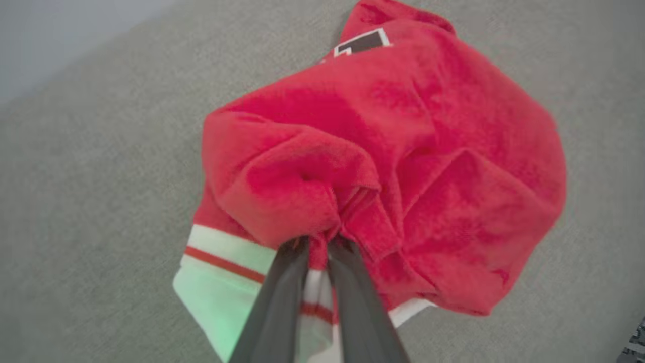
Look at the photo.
is the point at (555, 70) more distant from the lens than the point at (56, 315)
Answer:
yes
What depth would a depth sensor at the camera report for the point at (515, 157)? A rough figure will do.
Answer:
Its depth is about 14 cm.
How far away from the viewer does the point at (183, 177) sit? A rough figure will do.
Answer:
18 cm or so.
I want to know how far the point at (495, 273) is from the camera. A rough figure will do.
Answer:
The depth is 14 cm.
